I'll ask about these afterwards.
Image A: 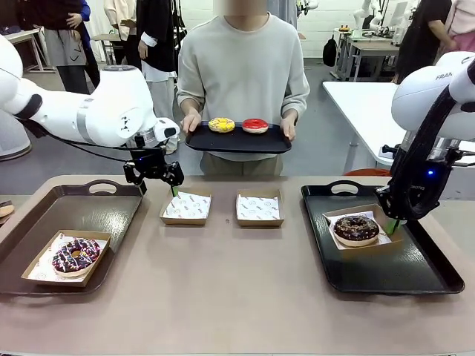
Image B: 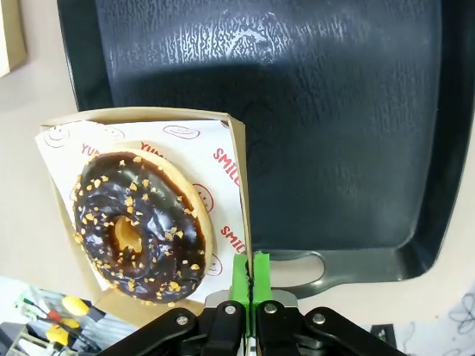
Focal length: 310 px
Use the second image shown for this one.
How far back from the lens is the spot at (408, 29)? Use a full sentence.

In camera coordinates, the spot at (408, 29) has a depth of 6.7 inches.

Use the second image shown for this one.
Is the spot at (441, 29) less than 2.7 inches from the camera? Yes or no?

no

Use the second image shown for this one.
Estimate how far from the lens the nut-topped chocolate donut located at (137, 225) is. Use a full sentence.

The nut-topped chocolate donut located at (137, 225) sits 5.2 inches from the camera.

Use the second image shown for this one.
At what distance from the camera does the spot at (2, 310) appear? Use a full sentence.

Measured from the camera, the spot at (2, 310) is 23.6 inches away.

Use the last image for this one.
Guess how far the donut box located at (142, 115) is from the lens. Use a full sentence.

Relative to the camera, the donut box located at (142, 115) sits at a depth of 5.3 inches.

